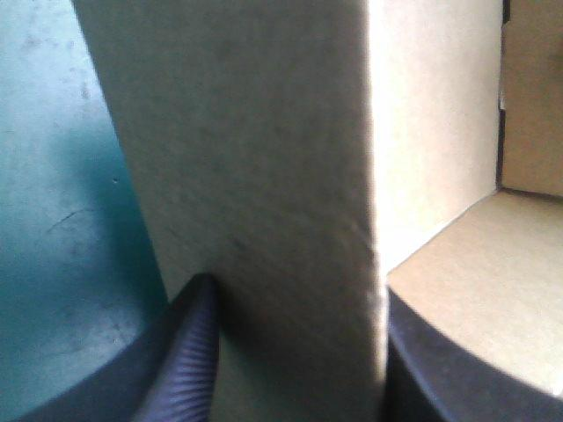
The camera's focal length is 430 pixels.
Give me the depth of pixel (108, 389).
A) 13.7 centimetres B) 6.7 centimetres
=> B) 6.7 centimetres
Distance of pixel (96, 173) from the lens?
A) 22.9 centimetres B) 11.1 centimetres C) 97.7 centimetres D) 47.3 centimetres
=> A) 22.9 centimetres
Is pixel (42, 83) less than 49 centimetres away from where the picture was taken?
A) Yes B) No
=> A) Yes
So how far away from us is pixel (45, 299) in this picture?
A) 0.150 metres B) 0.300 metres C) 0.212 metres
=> C) 0.212 metres
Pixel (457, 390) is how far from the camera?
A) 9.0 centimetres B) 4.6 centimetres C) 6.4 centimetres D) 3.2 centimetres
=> C) 6.4 centimetres
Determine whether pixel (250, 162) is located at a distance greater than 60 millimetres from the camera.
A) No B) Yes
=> B) Yes
